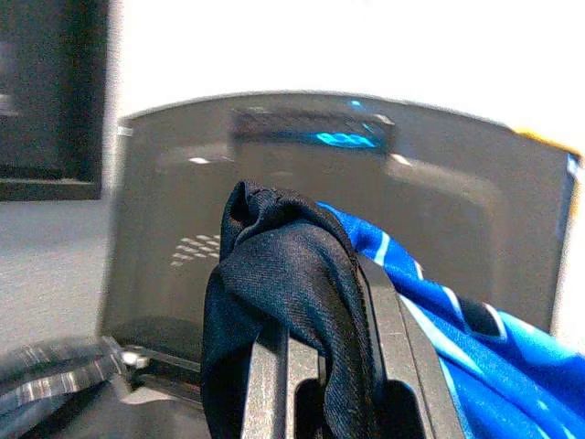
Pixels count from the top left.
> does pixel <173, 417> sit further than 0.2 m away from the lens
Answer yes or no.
yes
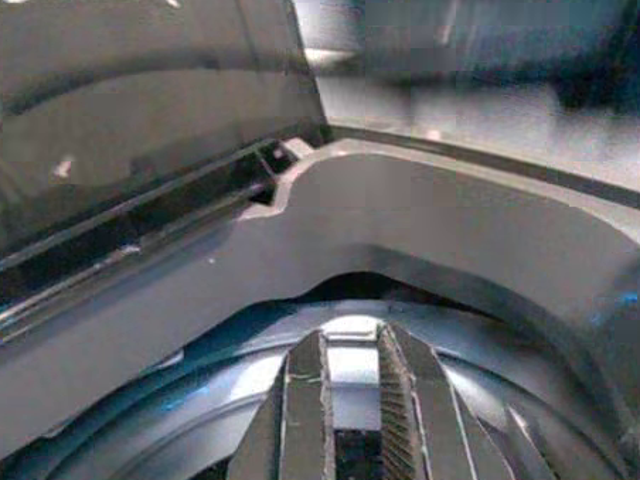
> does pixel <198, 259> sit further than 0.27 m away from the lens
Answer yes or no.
yes
